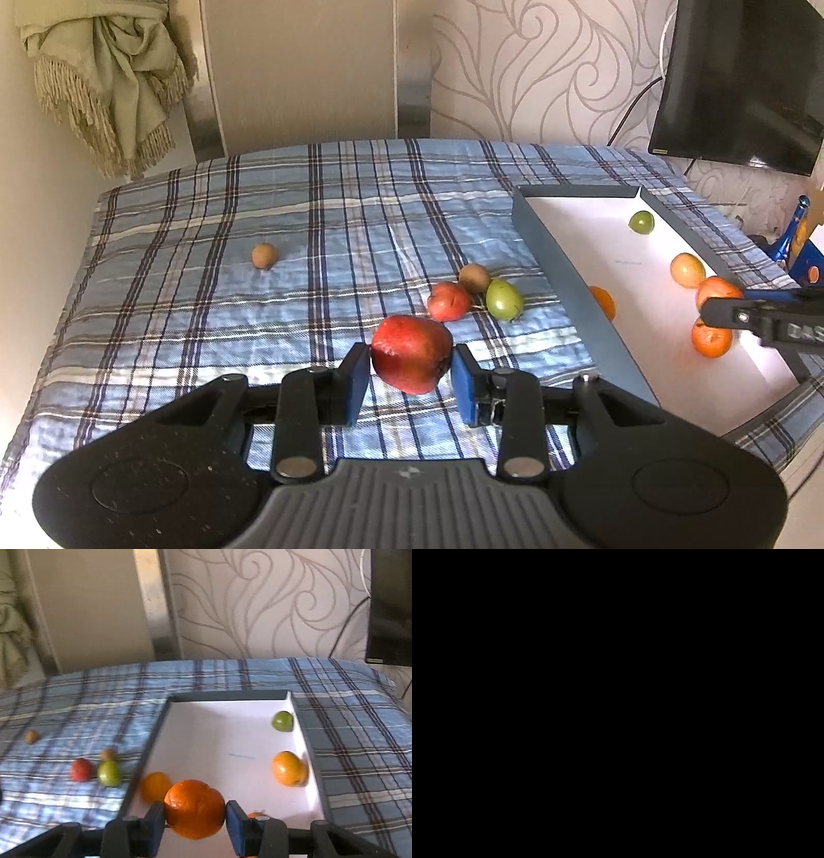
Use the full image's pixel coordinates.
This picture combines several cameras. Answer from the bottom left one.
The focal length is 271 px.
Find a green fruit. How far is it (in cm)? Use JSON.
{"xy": [283, 720], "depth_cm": 32.7}
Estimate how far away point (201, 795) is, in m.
0.125
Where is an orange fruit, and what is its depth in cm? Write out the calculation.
Position in the image: (288, 767)
Edge pixels: (290, 750), (290, 786)
Apparent span = 786 - 750 = 36 px
Physical span: about 3.6 cm
Depth = focal length * physical span / apparent span = 271 * 3.6 / 36 = 27.1 cm
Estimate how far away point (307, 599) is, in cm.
53.0
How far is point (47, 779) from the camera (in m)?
0.330
